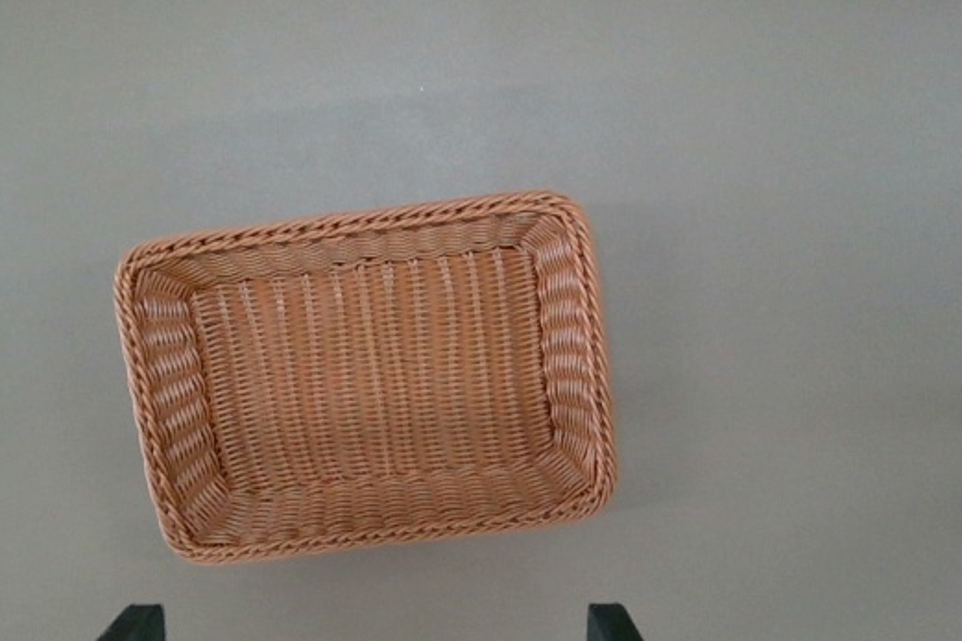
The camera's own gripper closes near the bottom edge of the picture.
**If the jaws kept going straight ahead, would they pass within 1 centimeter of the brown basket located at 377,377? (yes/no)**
No

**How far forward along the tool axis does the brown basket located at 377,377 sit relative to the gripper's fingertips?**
40.5 centimeters

